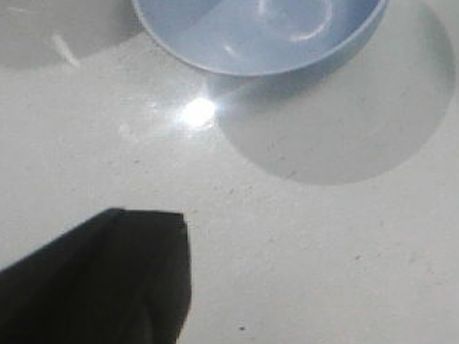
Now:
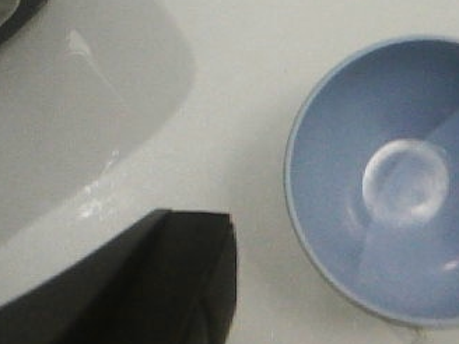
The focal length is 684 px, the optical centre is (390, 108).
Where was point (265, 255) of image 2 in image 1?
[443, 43]
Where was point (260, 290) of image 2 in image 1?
[435, 71]
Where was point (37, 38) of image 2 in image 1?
out of view
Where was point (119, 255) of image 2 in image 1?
on the gripper
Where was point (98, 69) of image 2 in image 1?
out of view
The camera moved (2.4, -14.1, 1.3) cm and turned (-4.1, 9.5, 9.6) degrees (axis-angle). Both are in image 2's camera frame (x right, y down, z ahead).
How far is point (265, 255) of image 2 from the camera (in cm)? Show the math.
Same point in image 1: (443, 43)
Lens distortion: small
Without the rotation = (443, 43) rotated by (4.1, -9.5, -9.6) degrees = (314, -5)
Disparity in y = -5 − 255 = -260 px
Pixels from centre = -5 − 108 = -113 px
Depth = (focal length × move down − pixels from centre × move ahead) ÷ disparity = (684 × (-14.1) − (-113) × 1.3) ÷ (-260) = (-9644.4 − (-146.9)) ÷ (-260) = -9497.5 ÷ (-260) = 36.5 cm
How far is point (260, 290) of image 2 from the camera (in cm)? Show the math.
Same point in image 1: (435, 71)
Lens distortion: small
Without the rotation = (435, 71) rotated by (4.1, -9.5, -9.6) degrees = (311, 24)
Disparity in y = 24 − 290 = -266 px
Pixels from centre = 24 − 108 = -84 px
Depth = (focal length × move down − pixels from centre × move ahead) ÷ disparity = (684 × (-14.1) − (-84) × 1.3) ÷ (-266) = (-9644.4 − (-109.2)) ÷ (-266) = -9535.2 ÷ (-266) = 35.8 cm
